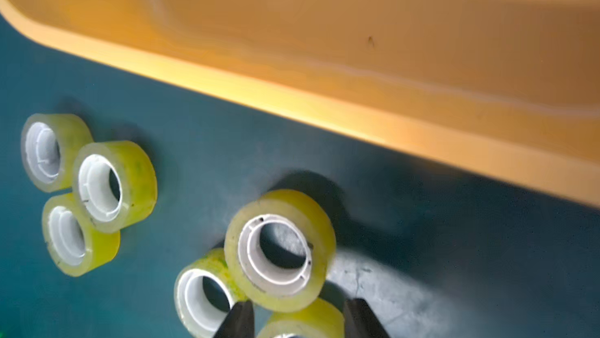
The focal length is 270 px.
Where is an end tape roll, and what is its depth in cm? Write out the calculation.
Position in the image: (83, 247)
Opposite edges: (43, 211), (104, 263)
Span in pixels = sqrt((104 - 43)**2 + (263 - 211)**2) = 80 px
Actual span ~ 5.0 cm
Depth = focal length * actual span / span in pixels = 270 * 5.0 / 80 = 16.9 cm
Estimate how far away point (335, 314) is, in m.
0.126
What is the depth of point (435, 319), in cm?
11.6
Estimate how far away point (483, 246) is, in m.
0.107
